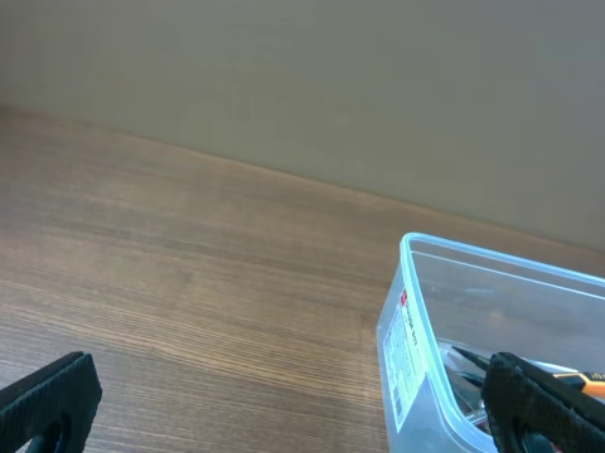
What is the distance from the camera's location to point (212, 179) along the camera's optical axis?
0.546 meters

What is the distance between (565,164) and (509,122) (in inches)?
4.23

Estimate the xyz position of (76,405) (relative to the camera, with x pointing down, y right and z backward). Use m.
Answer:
(0.038, -0.048, -0.085)

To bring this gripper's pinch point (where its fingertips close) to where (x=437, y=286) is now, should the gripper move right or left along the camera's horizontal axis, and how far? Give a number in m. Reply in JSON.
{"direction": "right", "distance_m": 0.117}

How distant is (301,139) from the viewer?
1.957ft

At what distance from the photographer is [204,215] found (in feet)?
1.525

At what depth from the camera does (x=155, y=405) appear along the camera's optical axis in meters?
0.259

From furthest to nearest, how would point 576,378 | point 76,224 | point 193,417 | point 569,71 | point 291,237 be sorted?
point 569,71
point 291,237
point 76,224
point 576,378
point 193,417

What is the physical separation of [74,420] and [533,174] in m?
0.650

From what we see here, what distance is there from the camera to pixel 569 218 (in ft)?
2.052

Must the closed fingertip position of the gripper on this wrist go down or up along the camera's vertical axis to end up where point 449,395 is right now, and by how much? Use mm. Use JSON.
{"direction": "down", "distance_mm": 49}

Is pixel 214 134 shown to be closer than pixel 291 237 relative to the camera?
No

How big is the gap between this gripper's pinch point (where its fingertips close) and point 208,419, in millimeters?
196

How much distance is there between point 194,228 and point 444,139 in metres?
0.369

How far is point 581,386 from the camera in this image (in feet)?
1.071

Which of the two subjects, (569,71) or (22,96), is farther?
(22,96)

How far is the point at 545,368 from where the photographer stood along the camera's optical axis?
14.76 inches

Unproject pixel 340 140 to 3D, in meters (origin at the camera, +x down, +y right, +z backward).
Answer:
(-0.125, 0.055, -0.593)

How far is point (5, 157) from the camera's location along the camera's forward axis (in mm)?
469

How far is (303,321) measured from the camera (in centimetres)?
35.7

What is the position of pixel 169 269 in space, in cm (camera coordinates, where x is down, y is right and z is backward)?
(4.0, -12.2, -37.3)

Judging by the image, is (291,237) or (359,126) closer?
(291,237)

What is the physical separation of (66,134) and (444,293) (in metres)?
0.527

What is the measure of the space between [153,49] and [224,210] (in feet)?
0.846

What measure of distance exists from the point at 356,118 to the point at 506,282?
0.320 m

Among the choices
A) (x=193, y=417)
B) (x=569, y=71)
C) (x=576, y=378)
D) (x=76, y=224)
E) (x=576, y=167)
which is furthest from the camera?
(x=576, y=167)

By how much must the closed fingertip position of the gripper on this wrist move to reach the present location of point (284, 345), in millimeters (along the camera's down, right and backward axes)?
(62, -12, -234)
